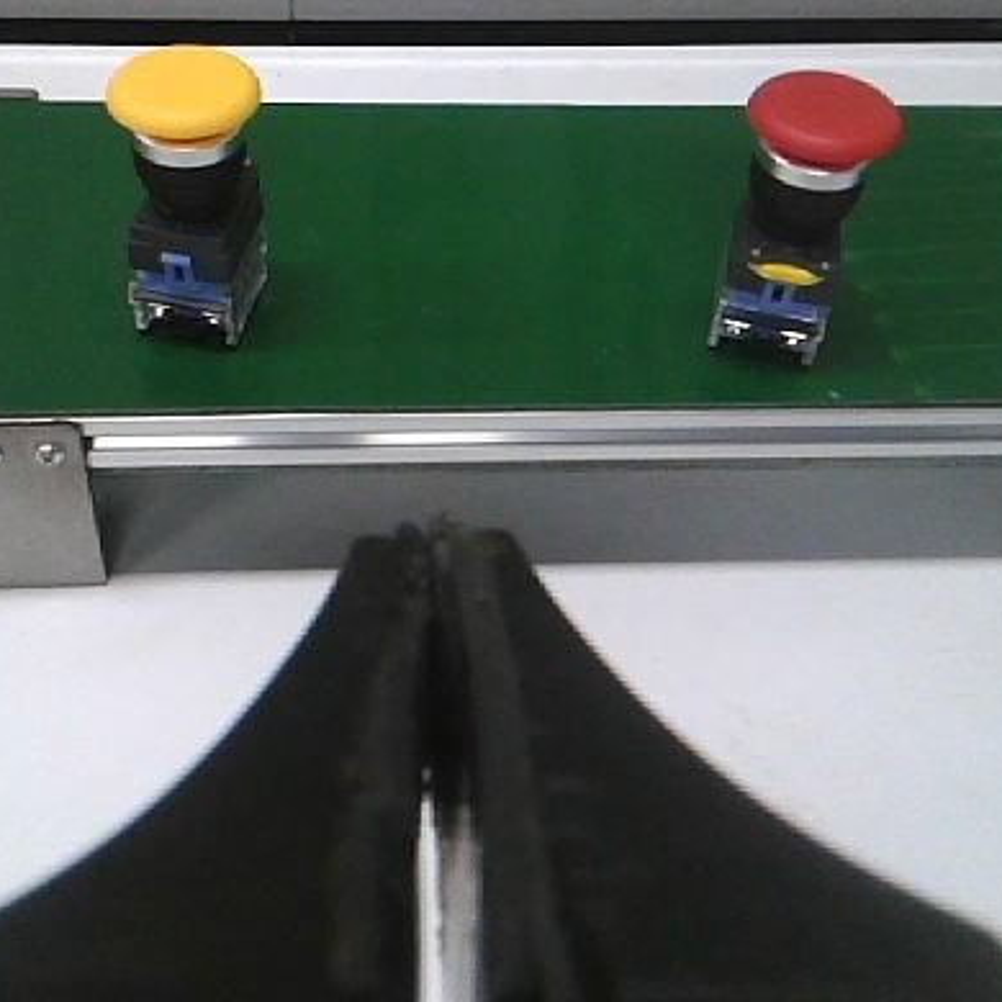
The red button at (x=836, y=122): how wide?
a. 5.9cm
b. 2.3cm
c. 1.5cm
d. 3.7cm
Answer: d
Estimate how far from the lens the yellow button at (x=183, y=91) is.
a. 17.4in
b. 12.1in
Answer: b
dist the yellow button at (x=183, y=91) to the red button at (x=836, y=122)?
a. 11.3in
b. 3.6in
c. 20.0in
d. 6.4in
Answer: d
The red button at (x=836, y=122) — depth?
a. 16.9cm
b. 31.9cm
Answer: b
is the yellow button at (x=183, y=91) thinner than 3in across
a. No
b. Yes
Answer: b
